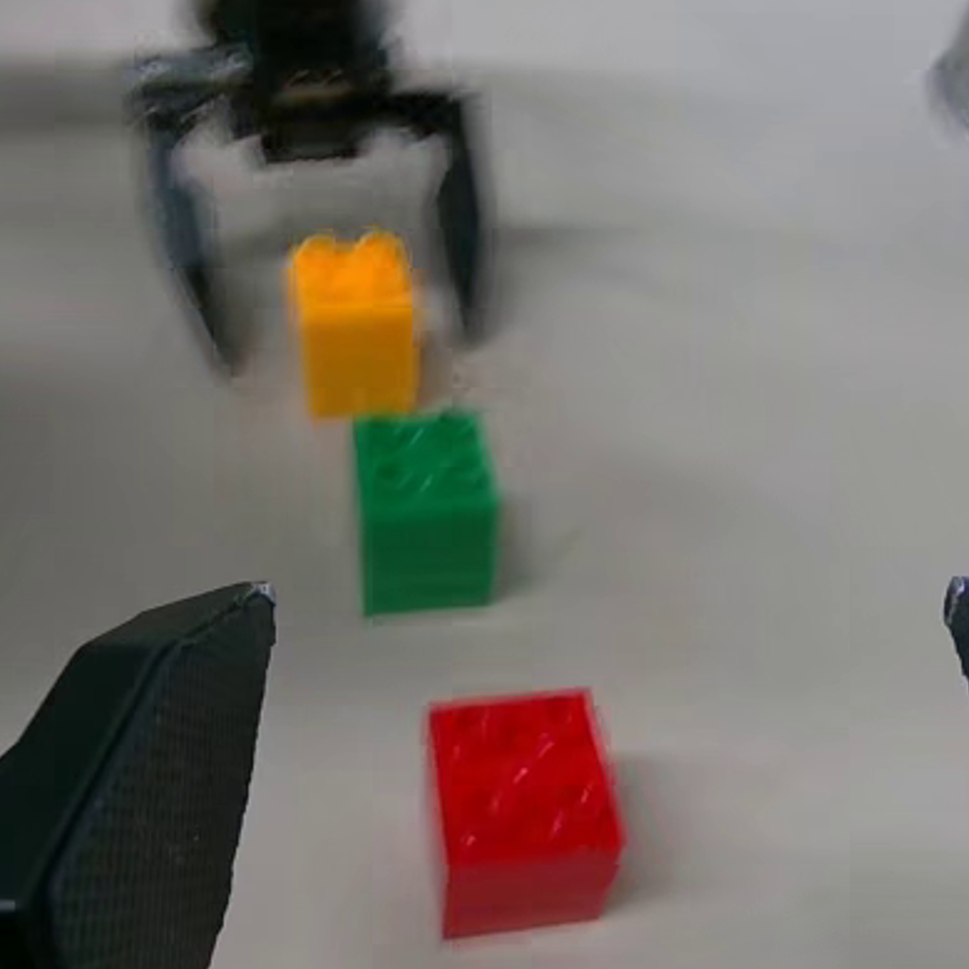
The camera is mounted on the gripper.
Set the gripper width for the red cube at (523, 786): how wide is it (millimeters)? approximately 29 millimeters
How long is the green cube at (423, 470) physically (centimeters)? approximately 4.2 centimeters
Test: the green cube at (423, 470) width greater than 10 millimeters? yep
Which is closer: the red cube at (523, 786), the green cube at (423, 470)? the red cube
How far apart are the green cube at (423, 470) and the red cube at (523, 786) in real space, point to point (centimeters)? approximately 7.5 centimeters
